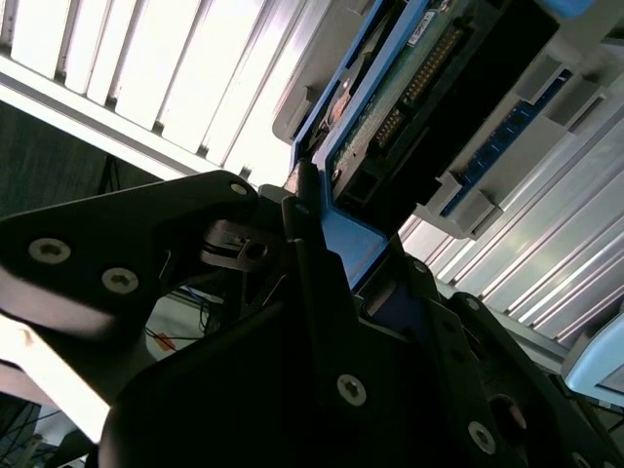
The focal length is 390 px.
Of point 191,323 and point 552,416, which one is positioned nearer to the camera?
point 552,416

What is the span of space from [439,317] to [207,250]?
0.204ft

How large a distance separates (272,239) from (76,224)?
4.9 centimetres

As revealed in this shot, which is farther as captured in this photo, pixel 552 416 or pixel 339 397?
pixel 552 416

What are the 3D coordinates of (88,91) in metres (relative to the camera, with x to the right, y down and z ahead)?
(-0.177, -0.112, 0.304)

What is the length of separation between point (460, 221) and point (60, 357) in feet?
1.088

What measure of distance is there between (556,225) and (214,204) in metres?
0.366

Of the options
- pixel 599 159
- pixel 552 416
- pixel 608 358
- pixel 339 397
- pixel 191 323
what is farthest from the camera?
pixel 191 323

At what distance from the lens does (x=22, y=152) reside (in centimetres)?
119.0

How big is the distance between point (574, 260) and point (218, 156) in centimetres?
35.9

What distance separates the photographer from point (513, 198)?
0.345 m

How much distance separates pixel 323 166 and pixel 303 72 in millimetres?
166

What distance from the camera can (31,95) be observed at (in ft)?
1.003

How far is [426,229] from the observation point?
365 millimetres

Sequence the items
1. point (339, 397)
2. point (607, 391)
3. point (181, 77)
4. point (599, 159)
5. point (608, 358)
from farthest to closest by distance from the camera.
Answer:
point (607, 391) > point (608, 358) > point (599, 159) > point (181, 77) > point (339, 397)

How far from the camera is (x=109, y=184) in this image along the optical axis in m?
1.103

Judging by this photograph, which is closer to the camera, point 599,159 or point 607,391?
point 599,159

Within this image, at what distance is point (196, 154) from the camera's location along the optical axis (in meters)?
0.331

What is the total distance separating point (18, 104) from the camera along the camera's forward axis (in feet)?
1.011

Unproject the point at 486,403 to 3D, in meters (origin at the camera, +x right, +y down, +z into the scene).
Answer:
(0.035, 0.034, 0.075)

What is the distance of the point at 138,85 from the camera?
30.0cm

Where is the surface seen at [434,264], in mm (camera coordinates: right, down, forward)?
(124, 33, 385)

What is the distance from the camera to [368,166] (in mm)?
121
